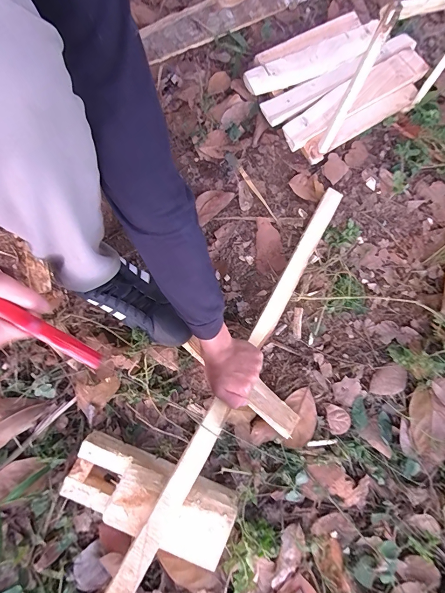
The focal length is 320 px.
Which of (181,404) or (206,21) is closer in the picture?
(181,404)

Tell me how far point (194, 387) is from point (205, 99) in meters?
0.590

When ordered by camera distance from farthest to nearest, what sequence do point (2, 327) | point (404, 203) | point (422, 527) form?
point (404, 203), point (422, 527), point (2, 327)

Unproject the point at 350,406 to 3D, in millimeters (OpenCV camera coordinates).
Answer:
(229, 198, 579)

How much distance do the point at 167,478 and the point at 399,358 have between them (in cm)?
45.0

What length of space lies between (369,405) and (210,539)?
1.134 feet

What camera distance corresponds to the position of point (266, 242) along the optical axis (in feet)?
2.151

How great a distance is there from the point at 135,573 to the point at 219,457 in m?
0.195

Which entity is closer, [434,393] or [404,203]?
[434,393]

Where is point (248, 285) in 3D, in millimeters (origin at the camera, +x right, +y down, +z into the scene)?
(52, -22, 643)

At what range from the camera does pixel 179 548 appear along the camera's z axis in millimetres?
479

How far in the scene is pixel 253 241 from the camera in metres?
0.657

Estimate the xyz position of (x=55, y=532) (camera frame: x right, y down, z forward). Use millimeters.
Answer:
(-267, 377, 516)

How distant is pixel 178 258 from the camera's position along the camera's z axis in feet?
1.208

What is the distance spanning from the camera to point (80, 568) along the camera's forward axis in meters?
0.506

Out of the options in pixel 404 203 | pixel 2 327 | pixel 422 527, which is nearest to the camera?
pixel 2 327

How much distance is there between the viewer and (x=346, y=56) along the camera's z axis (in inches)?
28.28

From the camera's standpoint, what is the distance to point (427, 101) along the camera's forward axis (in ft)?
2.340

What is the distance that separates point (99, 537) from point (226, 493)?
8.71 inches

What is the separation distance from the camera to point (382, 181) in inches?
27.28

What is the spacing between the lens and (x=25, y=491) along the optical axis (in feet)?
1.720

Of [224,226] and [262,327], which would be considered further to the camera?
[224,226]

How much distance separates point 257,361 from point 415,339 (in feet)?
1.067
